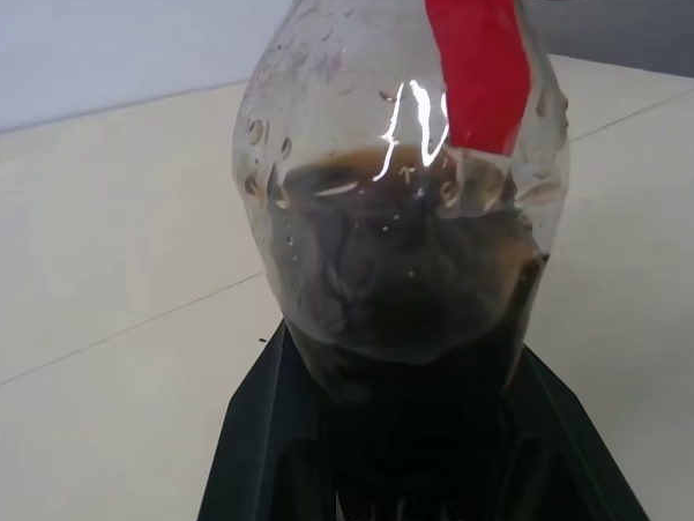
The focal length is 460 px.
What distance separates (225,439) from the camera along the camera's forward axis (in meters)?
0.061

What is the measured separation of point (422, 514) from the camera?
64 millimetres

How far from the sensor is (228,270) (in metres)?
0.250

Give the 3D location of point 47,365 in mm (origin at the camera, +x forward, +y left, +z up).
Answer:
(201, 133, -47)

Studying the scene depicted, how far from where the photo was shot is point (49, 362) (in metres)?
0.202

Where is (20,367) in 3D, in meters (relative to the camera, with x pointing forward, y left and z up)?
(0.201, 0.145, -0.048)

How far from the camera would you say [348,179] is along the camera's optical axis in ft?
0.263

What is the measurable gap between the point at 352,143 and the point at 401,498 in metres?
0.060

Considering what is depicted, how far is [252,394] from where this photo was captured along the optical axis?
0.066 meters

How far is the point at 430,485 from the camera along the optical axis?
6.3 centimetres

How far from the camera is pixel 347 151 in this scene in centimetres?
8.5

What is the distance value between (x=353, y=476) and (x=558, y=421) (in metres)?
0.030
